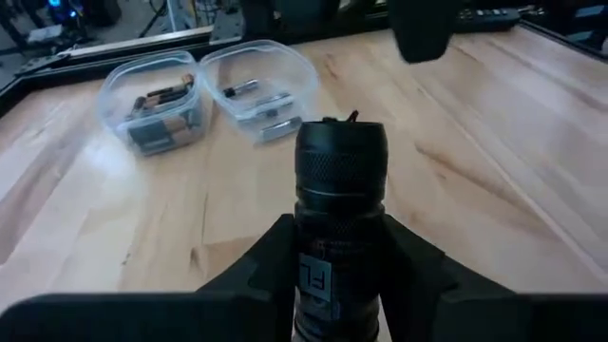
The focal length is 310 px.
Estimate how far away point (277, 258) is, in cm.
7.2
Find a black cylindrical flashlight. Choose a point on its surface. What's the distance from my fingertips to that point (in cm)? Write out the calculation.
Where the fingertips would meet: at (335, 227), depth ≈ 11.0 cm
Black cylindrical flashlight: at (340, 146), depth ≈ 8.3 cm
Ahead = object depth - fingertip depth = 8.3 - 11.0 = -2.7 cm
Right of the fingertips ≈ -0.1 cm
Down from the fingertips ≈ -2.6 cm
Distance = √(ahead² + right² + down²) = √((-2.7)² + (-0.1)² + (-2.6)²) = 3.7 cm
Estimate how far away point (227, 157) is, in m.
0.28
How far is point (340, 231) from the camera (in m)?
0.09
